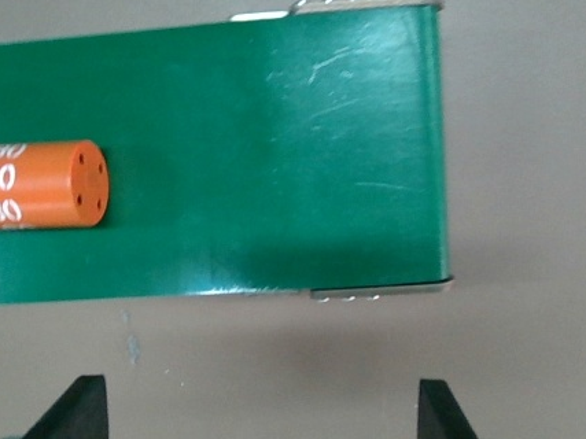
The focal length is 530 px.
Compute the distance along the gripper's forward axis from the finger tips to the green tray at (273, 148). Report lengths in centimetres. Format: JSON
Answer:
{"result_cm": 13.5}
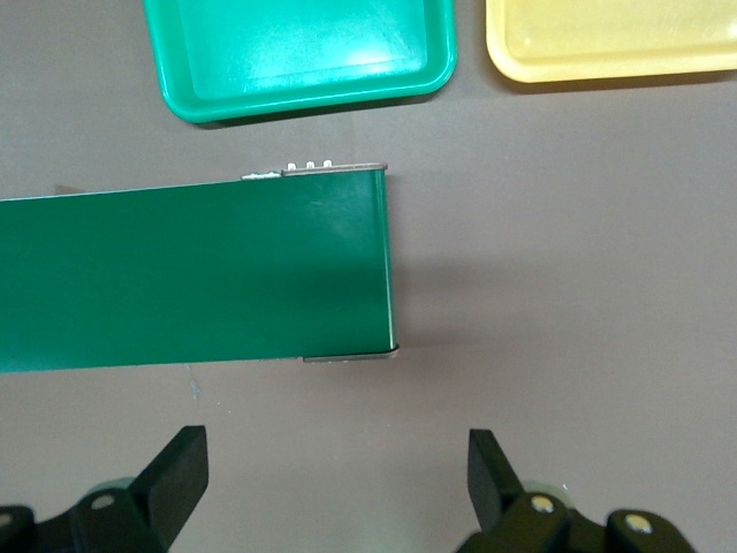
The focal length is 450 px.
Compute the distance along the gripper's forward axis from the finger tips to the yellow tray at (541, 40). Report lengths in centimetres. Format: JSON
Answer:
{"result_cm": 24.4}
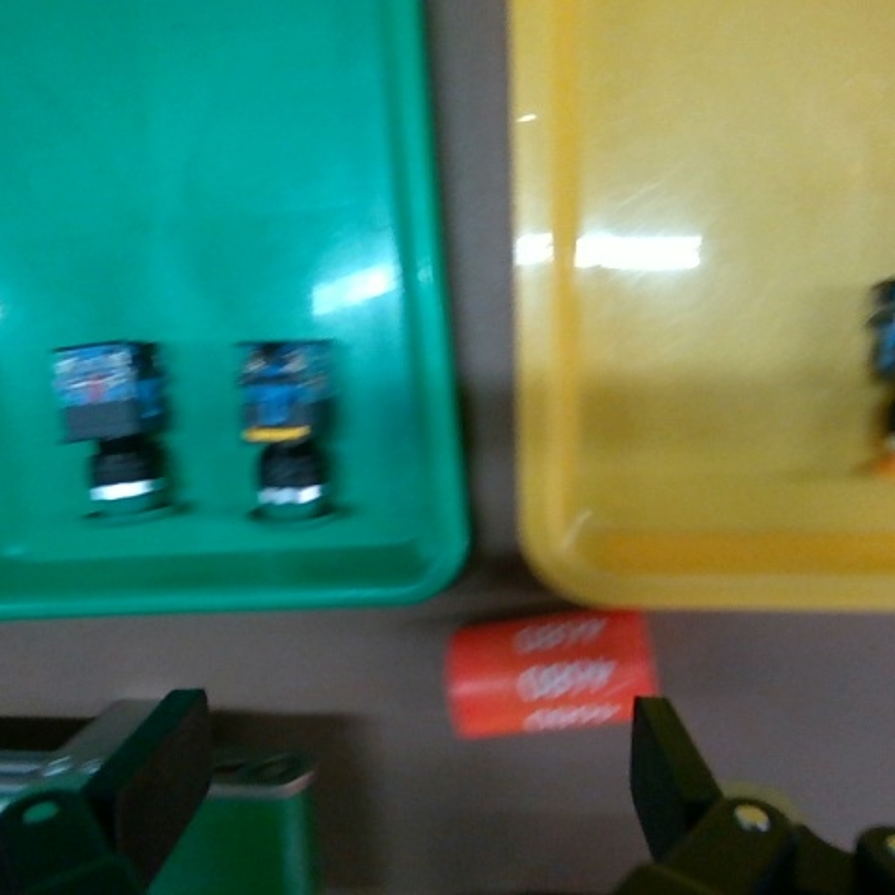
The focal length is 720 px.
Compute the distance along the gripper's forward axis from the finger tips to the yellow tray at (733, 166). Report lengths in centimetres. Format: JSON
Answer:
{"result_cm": 13.6}
